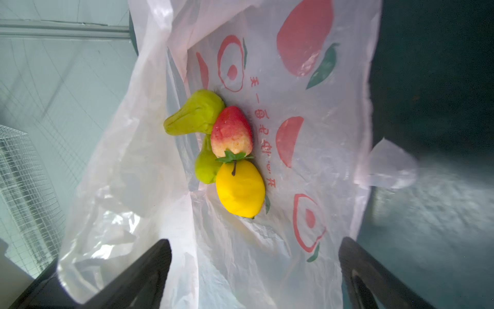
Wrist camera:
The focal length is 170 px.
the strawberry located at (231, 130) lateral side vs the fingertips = left
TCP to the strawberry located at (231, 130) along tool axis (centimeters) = 14.2
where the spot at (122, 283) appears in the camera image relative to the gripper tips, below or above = below
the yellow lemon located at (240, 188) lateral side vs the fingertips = left
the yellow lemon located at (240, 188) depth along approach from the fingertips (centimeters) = 12.6
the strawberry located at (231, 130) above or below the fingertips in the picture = above
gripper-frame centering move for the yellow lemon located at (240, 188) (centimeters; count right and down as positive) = (-1.4, 6.2)
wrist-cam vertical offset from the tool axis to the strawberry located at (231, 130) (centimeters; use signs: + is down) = -1.0
